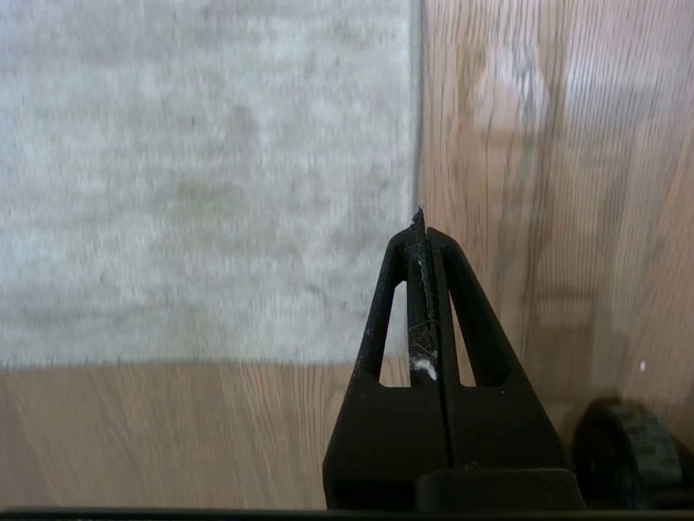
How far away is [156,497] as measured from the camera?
66.8cm

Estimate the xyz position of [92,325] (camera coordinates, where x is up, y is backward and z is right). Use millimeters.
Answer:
(-75, -553, -288)

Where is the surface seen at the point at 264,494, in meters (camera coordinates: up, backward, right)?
(-0.331, -0.666, -0.115)

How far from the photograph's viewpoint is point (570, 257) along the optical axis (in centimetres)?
51.9

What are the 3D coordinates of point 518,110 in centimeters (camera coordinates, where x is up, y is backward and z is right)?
(15.1, -46.0, 17.3)

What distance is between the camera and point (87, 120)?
18.29 inches

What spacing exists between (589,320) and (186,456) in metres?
0.55

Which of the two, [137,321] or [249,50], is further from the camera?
[137,321]

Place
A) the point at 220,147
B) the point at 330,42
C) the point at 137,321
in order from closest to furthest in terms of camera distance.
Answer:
the point at 330,42
the point at 220,147
the point at 137,321

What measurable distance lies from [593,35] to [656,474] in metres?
0.46

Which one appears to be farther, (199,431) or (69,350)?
(199,431)

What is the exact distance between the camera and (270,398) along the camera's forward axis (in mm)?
600

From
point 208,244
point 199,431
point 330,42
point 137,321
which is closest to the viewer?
point 330,42

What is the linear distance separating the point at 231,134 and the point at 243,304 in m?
0.18

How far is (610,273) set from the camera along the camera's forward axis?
52.7 cm

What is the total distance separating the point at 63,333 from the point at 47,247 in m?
0.11

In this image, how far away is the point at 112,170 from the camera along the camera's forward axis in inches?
18.98

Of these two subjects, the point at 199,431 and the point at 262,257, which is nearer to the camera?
the point at 262,257

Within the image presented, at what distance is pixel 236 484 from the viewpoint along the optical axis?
0.66m

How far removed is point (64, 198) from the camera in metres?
0.49

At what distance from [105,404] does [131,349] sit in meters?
0.10

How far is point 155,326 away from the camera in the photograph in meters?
0.55

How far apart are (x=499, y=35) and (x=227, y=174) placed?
29.6 cm
